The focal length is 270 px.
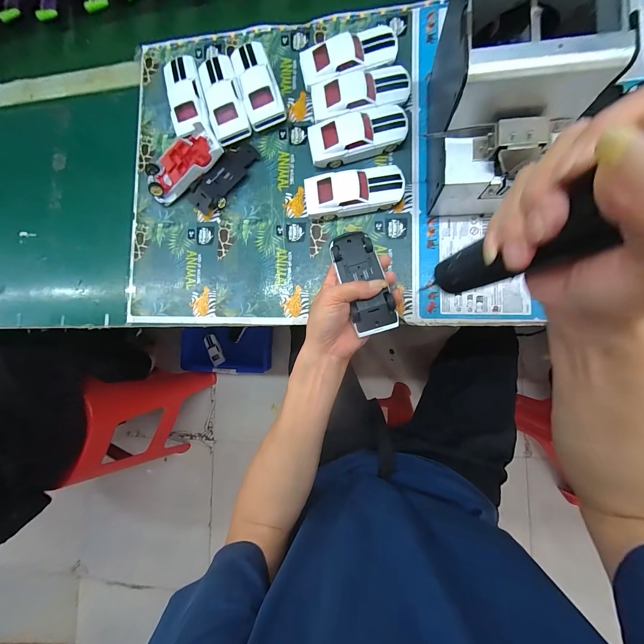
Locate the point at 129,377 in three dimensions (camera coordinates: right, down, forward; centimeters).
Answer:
(-63.5, 18.5, 90.1)

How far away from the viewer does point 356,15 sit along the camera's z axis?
39.3 centimetres

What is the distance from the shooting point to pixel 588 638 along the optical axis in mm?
194

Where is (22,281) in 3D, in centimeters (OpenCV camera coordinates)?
(-50.7, -6.8, 46.2)

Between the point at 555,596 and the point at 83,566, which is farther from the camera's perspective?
the point at 83,566

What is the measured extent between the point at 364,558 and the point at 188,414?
115.8cm

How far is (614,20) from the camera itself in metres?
0.225

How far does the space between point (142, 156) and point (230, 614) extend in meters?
0.584

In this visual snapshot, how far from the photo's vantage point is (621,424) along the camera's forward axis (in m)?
0.203

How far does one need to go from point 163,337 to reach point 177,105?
82.9 centimetres

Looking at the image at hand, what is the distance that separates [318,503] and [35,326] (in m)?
0.538

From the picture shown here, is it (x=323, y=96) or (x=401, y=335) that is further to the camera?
(x=401, y=335)

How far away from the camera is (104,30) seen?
483 mm

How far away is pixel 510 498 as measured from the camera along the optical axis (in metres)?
1.028

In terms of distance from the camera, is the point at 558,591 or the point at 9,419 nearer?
the point at 558,591

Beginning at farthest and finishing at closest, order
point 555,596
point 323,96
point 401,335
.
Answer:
point 401,335 > point 323,96 > point 555,596

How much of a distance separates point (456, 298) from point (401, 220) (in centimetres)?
12.8

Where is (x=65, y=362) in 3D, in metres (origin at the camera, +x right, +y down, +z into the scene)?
(-0.667, 0.105, 0.710)

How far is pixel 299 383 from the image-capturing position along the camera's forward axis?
32.6 centimetres

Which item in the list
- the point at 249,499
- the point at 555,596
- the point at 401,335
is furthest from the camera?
the point at 401,335

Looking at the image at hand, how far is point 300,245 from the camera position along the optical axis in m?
0.392

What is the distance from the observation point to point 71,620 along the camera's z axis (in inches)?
50.00

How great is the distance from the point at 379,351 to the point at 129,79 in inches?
39.18
